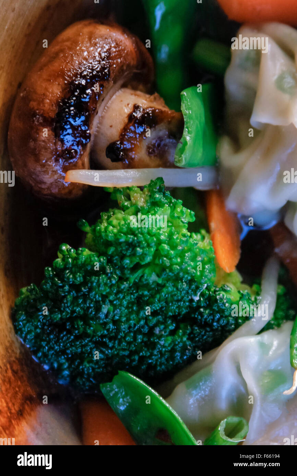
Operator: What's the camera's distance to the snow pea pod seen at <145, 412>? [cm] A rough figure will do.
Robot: Somewhere near 13 cm.
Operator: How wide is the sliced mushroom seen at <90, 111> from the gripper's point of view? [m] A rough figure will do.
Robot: I'd say 0.04 m.
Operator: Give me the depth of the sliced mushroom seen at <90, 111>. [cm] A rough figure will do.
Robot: I'd say 13 cm.
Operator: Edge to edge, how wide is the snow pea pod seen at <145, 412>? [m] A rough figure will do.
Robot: Around 0.01 m across.
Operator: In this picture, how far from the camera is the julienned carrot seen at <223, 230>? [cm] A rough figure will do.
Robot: Around 15 cm.
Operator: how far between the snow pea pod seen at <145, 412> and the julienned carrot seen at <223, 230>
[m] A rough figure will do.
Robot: Just about 0.05 m.
